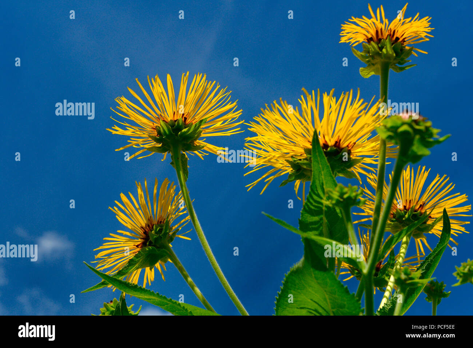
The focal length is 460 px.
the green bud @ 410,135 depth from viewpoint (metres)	0.22
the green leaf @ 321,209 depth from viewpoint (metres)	0.26
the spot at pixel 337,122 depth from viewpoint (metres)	0.35
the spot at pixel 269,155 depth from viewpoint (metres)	0.36
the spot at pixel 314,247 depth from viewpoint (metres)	0.24
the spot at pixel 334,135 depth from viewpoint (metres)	0.35
